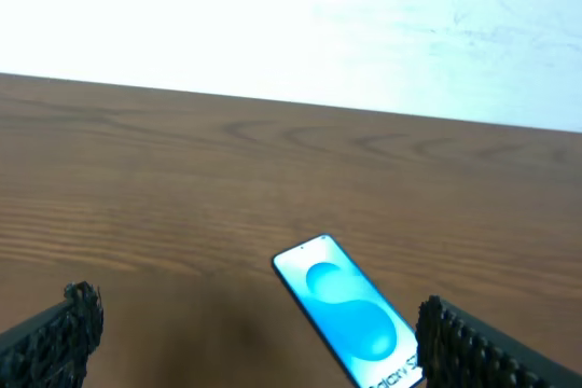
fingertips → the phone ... 24.1 centimetres.
